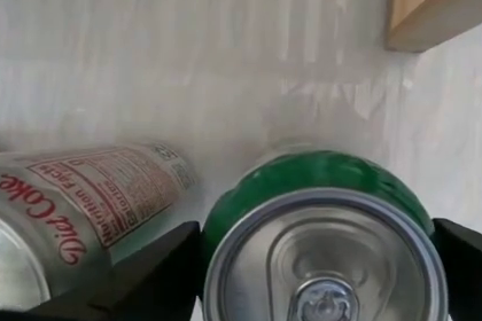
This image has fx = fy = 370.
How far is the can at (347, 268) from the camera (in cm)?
8.5
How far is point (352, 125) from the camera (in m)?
0.195
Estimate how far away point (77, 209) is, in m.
0.094
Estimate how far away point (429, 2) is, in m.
0.136
